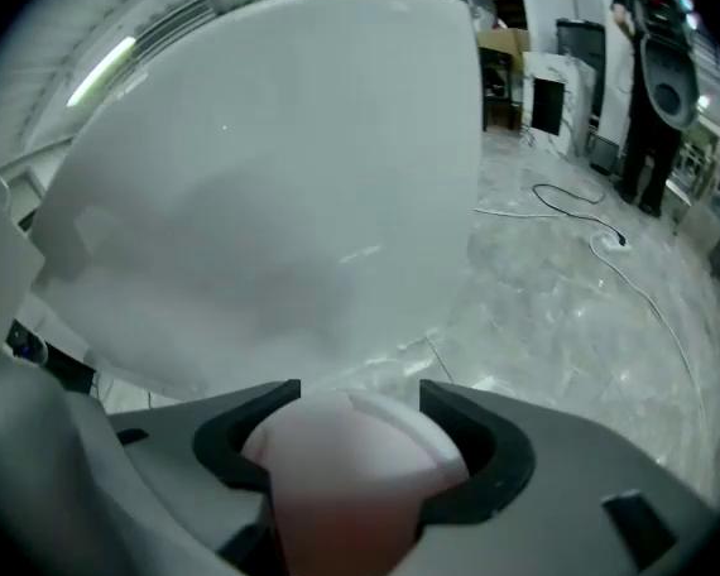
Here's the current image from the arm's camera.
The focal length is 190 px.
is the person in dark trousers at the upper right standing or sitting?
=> standing up
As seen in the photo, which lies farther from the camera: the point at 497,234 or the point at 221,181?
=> the point at 497,234
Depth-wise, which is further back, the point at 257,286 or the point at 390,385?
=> the point at 390,385
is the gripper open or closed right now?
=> it's closed around a rounded, pale pinkish object.
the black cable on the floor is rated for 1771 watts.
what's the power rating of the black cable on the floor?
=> it's rated for 1771 watts.
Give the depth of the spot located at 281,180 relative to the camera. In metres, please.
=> 0.126 meters
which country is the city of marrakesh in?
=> marrakesh is in morocco.
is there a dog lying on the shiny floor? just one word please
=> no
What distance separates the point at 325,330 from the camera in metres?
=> 0.301 meters
